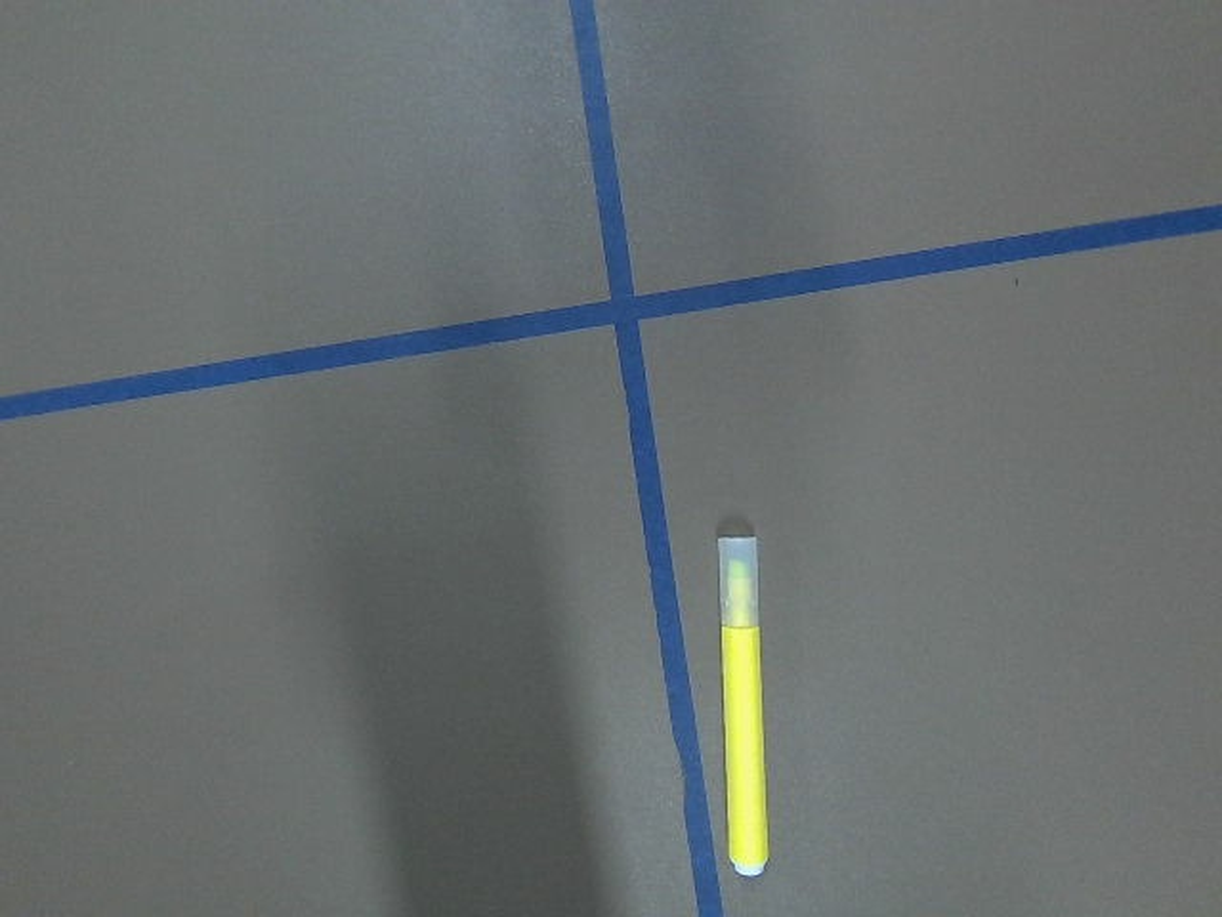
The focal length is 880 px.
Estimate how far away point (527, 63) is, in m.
0.37
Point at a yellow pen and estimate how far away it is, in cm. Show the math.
Pixel: (747, 698)
Edges: (736, 532), (749, 876)
Apparent size = √((749 − 736)² + (876 − 532)²) = 344 px
True size ≈ 14.0 cm
Distance from the camera = focal length × true size / apparent size = 880 × 14.0 / 344 = 35.8 cm
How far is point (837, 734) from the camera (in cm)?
36.3
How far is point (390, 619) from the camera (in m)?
0.38
